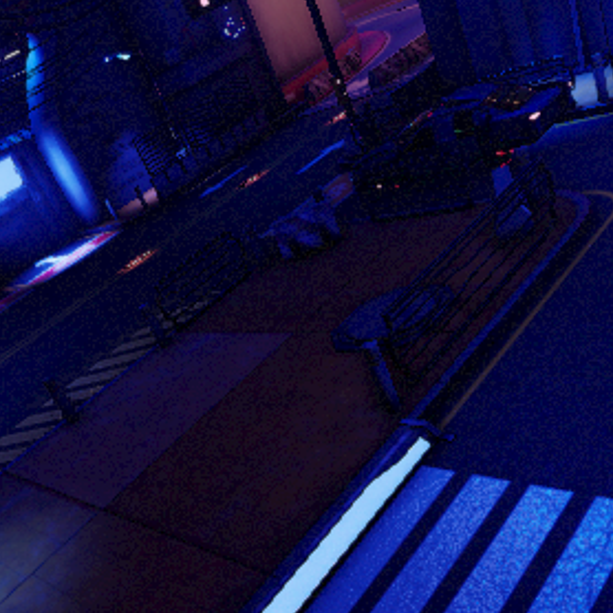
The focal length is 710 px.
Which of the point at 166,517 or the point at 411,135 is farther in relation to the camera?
the point at 411,135

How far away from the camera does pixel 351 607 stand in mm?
7097

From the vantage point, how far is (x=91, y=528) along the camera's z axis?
9977 millimetres

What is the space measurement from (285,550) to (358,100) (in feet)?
94.2

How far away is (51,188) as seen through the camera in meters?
34.1

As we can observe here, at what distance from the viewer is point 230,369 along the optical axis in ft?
42.9

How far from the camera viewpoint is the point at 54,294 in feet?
83.9

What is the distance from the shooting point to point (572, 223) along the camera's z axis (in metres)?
12.9

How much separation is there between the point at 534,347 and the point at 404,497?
320 centimetres

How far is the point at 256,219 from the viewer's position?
22830 mm

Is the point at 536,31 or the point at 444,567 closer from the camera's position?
the point at 444,567

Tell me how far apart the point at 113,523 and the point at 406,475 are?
14.4 feet

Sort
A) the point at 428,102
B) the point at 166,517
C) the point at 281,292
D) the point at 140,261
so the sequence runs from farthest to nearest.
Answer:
the point at 428,102
the point at 140,261
the point at 281,292
the point at 166,517

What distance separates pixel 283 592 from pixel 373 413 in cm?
318

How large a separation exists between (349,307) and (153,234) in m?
15.7

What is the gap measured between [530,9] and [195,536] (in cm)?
1846

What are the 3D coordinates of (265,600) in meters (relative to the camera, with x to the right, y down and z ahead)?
(-0.45, 3.24, 7.34)

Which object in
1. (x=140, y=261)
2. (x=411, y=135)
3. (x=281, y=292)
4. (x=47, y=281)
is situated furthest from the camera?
(x=47, y=281)

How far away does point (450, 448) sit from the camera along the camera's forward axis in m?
8.88

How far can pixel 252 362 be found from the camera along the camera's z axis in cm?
1296

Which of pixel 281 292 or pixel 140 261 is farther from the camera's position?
pixel 140 261

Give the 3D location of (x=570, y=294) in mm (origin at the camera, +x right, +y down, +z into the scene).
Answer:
(3880, -81, 11172)

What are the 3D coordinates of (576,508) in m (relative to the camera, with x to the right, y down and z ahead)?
(2.71, 2.10, 7.28)
